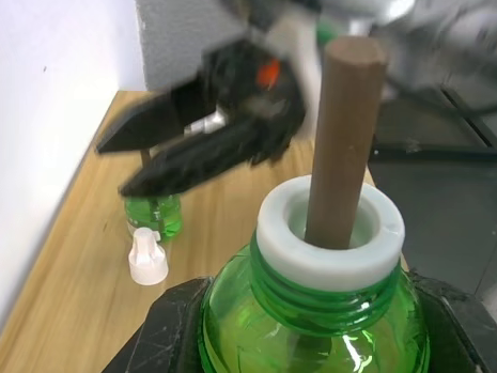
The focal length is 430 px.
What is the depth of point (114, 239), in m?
0.330
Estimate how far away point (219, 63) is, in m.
0.208
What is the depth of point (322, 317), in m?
0.065
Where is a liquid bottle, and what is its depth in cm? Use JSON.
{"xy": [315, 359], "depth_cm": 6.9}
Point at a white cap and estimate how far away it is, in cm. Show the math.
Pixel: (149, 259)
Opposite edges: (142, 227), (151, 284)
Apparent size = sqrt((151 - 142)**2 + (284 - 227)**2) = 58 px
True size ~ 4.0 cm
Distance = focal length * true size / apparent size = 430 * 4.0 / 58 = 29.7 cm
